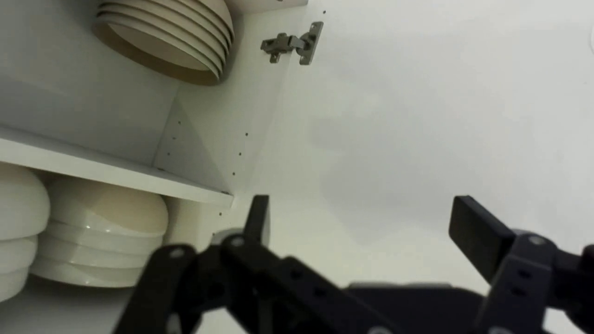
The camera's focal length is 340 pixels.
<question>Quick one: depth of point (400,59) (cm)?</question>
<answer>approx. 39.8 cm</answer>
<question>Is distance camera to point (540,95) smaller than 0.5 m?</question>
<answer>yes</answer>
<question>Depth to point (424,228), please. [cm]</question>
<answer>approx. 33.6 cm</answer>
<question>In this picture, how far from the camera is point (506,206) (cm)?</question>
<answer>approx. 30.2 cm</answer>
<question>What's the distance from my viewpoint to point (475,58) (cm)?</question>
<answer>approx. 34.8 cm</answer>
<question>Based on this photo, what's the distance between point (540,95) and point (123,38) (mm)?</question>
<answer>approx. 580 mm</answer>
